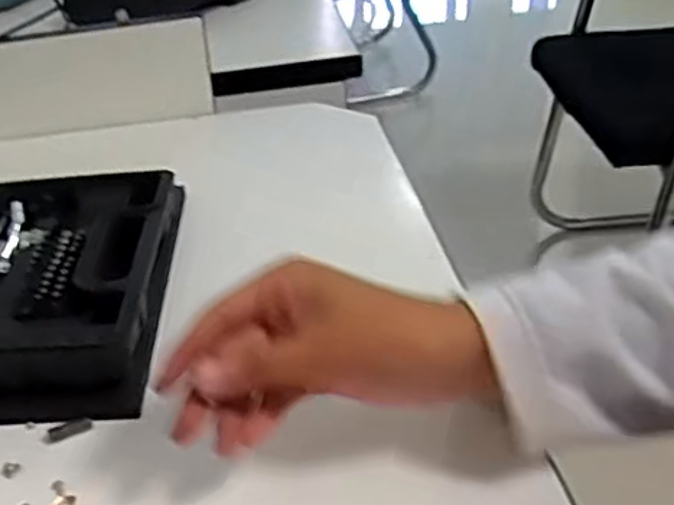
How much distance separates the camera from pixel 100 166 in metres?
0.764

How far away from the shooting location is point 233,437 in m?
0.355

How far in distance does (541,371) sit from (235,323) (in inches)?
4.99

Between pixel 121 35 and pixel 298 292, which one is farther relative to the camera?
pixel 121 35

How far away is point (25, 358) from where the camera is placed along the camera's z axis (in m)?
0.419

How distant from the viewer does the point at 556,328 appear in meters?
0.360

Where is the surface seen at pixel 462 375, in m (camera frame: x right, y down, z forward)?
(0.050, 0.051, 0.364)

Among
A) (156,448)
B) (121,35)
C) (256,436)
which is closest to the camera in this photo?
(256,436)

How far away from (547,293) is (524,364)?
0.034 metres

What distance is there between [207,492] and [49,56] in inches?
19.13

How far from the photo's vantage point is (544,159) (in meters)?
1.760

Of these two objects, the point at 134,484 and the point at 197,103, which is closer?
the point at 134,484

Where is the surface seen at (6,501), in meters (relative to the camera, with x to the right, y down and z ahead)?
(-0.154, 0.116, 0.375)

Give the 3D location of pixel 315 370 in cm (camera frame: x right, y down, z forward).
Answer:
(-1.1, 5.0, 36.1)

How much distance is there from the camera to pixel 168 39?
0.727 meters

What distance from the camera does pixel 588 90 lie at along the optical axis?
4.671 ft

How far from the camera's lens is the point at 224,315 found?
1.187ft

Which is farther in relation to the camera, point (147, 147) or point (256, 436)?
point (147, 147)

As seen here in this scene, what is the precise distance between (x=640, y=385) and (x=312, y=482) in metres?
0.144

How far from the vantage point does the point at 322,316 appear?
363 mm

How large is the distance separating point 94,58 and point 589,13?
1.183m

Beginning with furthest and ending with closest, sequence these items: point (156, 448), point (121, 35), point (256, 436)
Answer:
1. point (121, 35)
2. point (156, 448)
3. point (256, 436)

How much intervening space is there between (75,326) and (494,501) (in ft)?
0.748
